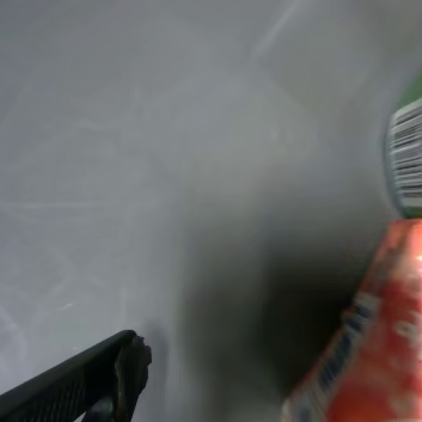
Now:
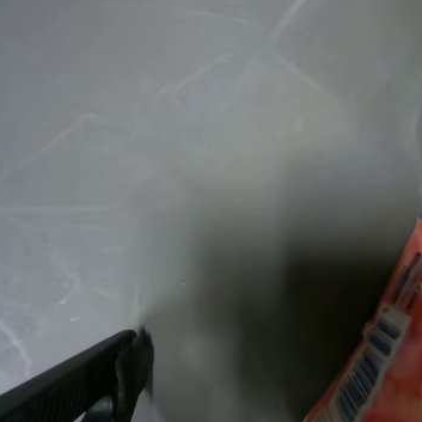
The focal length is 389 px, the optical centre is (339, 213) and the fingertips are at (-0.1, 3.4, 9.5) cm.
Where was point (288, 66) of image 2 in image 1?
[267, 81]
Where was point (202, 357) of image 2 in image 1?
[191, 351]
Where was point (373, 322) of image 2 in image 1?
[350, 308]
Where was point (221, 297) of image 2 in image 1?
[208, 293]
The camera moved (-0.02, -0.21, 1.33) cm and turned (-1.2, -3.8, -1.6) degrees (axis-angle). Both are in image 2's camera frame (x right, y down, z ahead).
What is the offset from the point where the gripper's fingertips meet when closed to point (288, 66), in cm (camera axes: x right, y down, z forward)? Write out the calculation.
In image 1: (267, 81)
Lens distortion: small
Corrected for the turn = (267, 81) rotated by (1.2, 3.8, 1.6) degrees = (297, 72)
Shift in x = 297 - 288 = 9 px, too small to triangulate
Estimated depth ≈ 10.4 cm
Right of the camera = (x - centre x) × depth / focal length = (288 - 339) × 10.4 / 389 = -1.4 cm
Down from the camera = (y - centre y) × depth / focal length = (66 - 213) × 10.4 / 389 = -3.9 cm
Offset = (right, down, depth) - fingertips = (-1.4, -3.9, 10.4) - (-0.1, 3.4, 9.5) = (-1.3, -7.3, 0.9) cm
Between the fingers? no
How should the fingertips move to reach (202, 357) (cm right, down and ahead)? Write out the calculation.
In image 1: (191, 351)
Lens distortion: small
Corrected for the turn = (191, 351) rotated by (1.2, 3.8, 1.6) degrees = (217, 335)
Shift in y = 335 - 357 = -22 px
Pixels from centre = 335 - 213 = 122 px
Depth = (focal length × move down - pixels from centre × move ahead) / shift = (389 × (-0.21) - 122 × 1.33) / (-22) = (-81.69 - 162.26) / (-22) = -243.95 / (-22) = 11.1 cm
Right of the camera = (x - centre x) × depth / focal length = (202 - 339) × 11.1 / 389 = -3.9 cm
Down from the camera = (y - centre y) × depth / focal length = (357 - 213) × 11.1 / 389 = 4.1 cm
Offset = (right, down, depth) - fingertips = (-3.9, 4.1, 11.1) - (-0.1, 3.4, 9.5) = (-3.8, 0.7, 1.6) cm
Between the fingers? maybe
